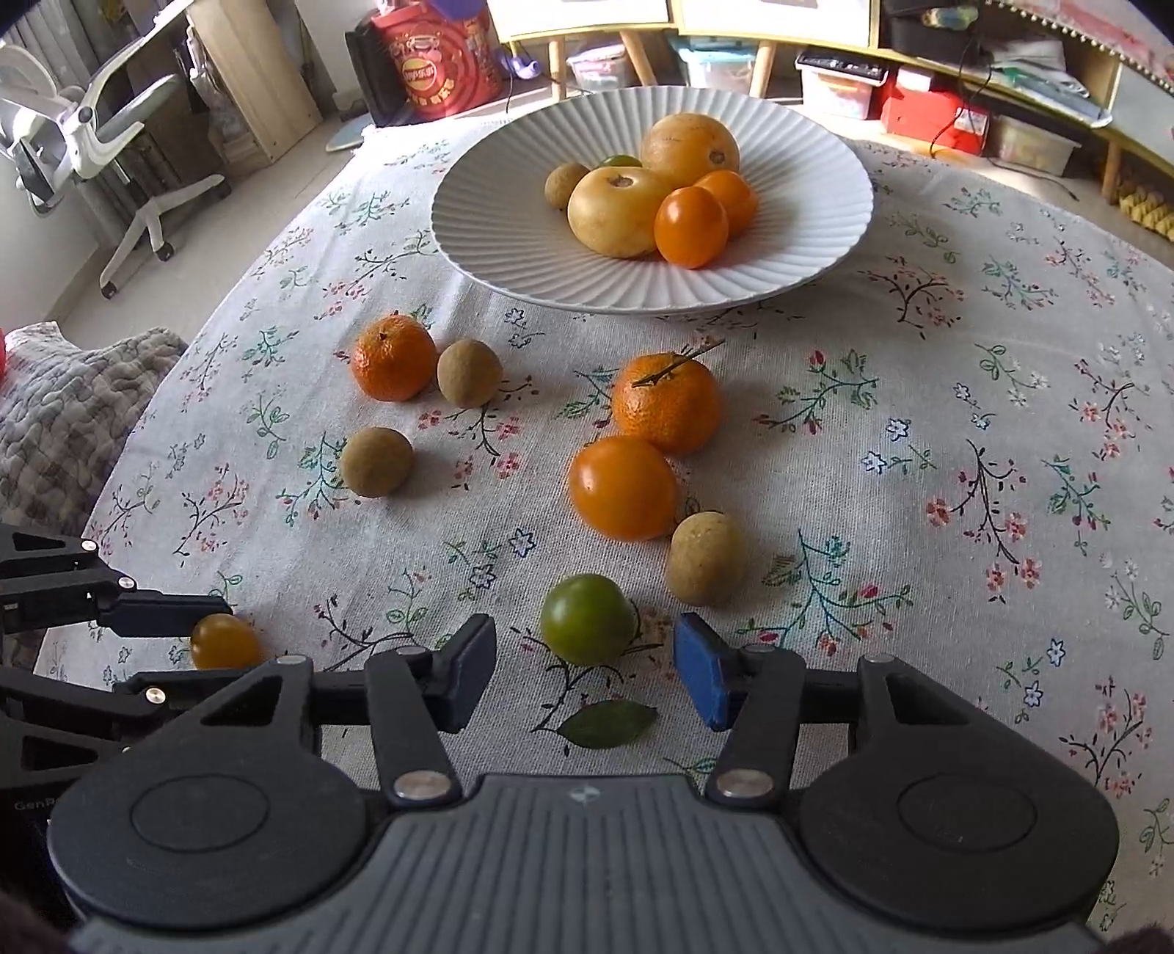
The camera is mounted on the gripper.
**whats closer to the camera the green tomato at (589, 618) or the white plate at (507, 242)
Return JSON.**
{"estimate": "green tomato"}

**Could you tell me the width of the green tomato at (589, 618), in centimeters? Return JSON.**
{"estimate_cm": 2.7}

